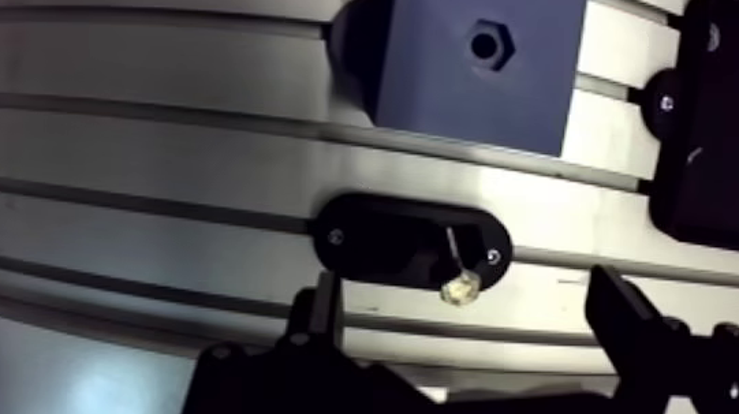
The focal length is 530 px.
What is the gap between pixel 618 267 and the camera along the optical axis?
0.291 meters

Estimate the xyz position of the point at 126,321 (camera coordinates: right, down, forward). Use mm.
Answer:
(-143, 66, 279)

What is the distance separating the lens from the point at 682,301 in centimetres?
29.4

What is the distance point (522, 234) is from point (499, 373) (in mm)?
89

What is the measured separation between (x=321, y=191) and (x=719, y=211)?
24.6 centimetres

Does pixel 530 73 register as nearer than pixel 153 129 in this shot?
Yes

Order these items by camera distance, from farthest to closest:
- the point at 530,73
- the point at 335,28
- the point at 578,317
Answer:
1. the point at 578,317
2. the point at 335,28
3. the point at 530,73

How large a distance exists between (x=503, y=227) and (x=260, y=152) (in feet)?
0.429

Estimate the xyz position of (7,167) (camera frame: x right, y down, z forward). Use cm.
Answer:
(-21.1, -2.5, 25.2)

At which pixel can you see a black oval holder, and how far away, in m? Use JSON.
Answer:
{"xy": [380, 235], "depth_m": 0.264}

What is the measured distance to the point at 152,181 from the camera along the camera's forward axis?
260 mm

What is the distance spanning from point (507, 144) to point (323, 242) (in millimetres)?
110

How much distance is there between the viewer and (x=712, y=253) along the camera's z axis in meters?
0.288

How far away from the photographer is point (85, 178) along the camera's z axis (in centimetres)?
25.7

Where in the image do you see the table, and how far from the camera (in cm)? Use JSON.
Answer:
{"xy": [141, 153], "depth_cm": 25.6}

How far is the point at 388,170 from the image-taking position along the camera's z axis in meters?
0.265

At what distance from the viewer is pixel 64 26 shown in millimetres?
236

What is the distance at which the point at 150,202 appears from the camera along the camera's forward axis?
0.876 feet

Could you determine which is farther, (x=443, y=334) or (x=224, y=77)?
(x=443, y=334)
